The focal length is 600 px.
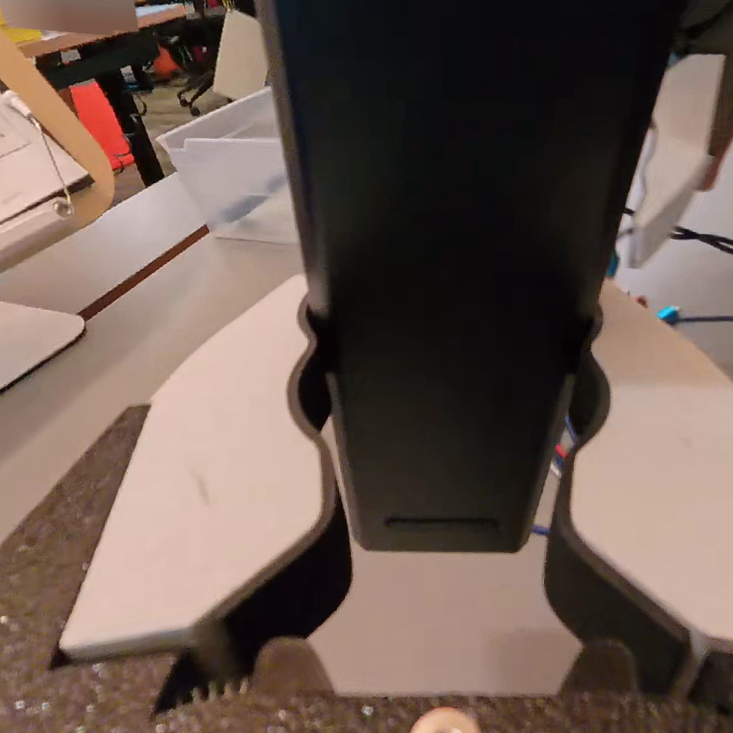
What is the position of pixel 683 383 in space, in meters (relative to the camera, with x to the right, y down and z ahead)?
(0.050, 0.002, 0.088)

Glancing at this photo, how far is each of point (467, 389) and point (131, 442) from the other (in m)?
0.06

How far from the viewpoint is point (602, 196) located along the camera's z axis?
0.08 meters

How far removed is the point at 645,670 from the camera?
0.07 meters

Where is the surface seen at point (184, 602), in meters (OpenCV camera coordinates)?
(-0.018, 0.024, 0.069)

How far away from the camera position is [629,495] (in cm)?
7.3

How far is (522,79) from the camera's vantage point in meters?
0.07

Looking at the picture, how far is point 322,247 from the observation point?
0.315ft

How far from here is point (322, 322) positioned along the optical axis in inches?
4.28

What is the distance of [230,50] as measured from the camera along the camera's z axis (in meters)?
3.33

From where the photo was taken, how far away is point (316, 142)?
8.2 cm

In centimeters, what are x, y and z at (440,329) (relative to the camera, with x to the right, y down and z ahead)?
(1.4, -0.7, 10.5)

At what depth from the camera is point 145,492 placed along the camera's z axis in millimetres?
82
